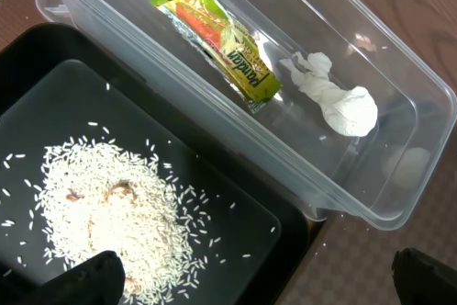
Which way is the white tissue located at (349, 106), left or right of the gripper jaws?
Relative to the gripper, the white tissue located at (349, 106) is on the right.
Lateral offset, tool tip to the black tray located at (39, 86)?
The lateral shift required before the jaws line up with the black tray is 182 millimeters to the left.
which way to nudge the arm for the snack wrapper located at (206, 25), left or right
Relative to the gripper, the snack wrapper is on the left.
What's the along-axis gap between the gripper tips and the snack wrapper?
The forward distance from the fingertips along the gripper's axis to the snack wrapper is 229 millimeters.
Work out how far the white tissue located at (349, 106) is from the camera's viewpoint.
The picture puts the white tissue located at (349, 106) at a depth of 276 millimeters.
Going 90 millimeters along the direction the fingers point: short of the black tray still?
Yes.
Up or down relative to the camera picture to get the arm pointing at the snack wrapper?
To line up on the snack wrapper, the camera view shows the gripper should go up.
